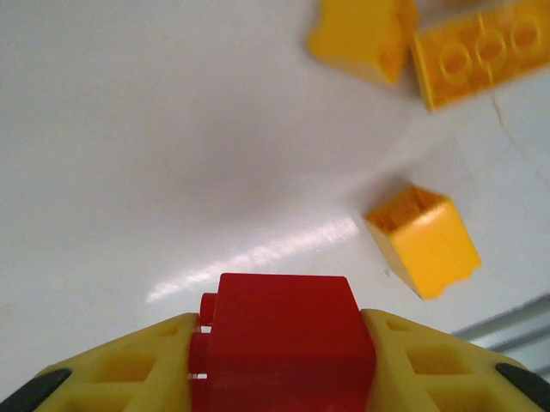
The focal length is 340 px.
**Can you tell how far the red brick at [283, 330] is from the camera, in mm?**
I'd say 80 mm.

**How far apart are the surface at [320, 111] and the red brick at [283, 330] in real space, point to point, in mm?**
Best guess: 110 mm.

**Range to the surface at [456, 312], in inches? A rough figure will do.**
Roughly 8 in.

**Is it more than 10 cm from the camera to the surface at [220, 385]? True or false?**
false

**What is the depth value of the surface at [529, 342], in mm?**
Looks like 204 mm.

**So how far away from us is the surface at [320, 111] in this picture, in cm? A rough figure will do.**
It's roughly 16 cm from the lens.

